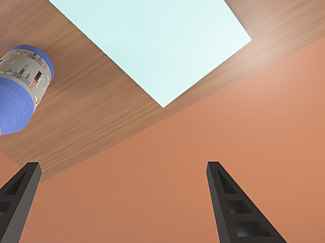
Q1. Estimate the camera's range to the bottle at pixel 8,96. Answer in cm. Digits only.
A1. 28.8

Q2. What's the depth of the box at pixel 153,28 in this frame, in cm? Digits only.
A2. 34.9

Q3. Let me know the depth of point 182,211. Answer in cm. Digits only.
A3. 59.3

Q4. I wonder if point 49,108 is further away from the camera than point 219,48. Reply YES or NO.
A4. YES

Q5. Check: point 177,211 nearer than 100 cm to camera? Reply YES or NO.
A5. YES

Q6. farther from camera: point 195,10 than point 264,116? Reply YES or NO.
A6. NO

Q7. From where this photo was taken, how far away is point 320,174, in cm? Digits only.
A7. 54.8

